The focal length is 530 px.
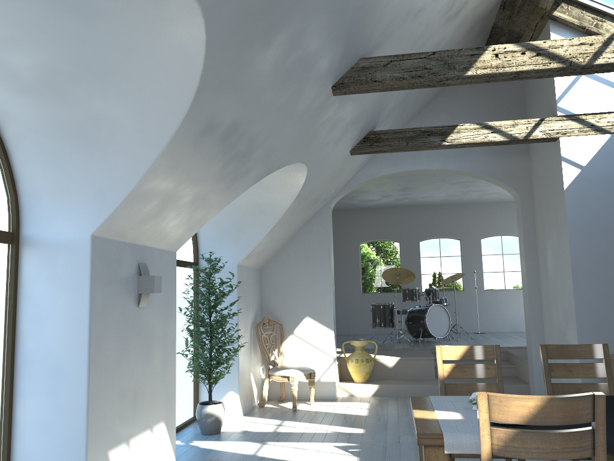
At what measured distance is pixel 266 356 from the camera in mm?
7442

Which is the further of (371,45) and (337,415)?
(337,415)

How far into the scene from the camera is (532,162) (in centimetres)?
708

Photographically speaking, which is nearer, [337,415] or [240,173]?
[240,173]

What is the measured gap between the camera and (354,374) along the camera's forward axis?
7573mm

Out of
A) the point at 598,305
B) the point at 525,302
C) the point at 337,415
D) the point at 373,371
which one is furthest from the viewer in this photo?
the point at 373,371

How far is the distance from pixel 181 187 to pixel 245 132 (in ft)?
1.98

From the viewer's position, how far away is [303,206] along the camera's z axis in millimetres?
6657

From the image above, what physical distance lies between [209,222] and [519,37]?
4.55 meters

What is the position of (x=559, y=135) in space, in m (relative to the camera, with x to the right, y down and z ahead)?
(2.83, -1.07, 5.96)

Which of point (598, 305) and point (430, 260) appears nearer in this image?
point (598, 305)

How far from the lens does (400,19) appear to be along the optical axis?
4369mm

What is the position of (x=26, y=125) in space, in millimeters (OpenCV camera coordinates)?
(-1688, -634, 3201)

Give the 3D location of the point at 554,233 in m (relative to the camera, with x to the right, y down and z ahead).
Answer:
(2.93, 0.03, 6.30)

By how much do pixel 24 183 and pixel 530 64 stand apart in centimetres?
375

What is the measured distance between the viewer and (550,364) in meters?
3.84

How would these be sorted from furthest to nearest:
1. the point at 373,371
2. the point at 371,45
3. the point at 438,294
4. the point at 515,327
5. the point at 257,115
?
the point at 515,327 > the point at 438,294 > the point at 373,371 > the point at 371,45 > the point at 257,115

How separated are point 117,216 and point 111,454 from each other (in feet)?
5.00

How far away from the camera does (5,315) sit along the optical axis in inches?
129

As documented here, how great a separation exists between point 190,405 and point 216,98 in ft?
13.7

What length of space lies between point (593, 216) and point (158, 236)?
4.59 metres

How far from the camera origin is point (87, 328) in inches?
128

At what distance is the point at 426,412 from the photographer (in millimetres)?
2960
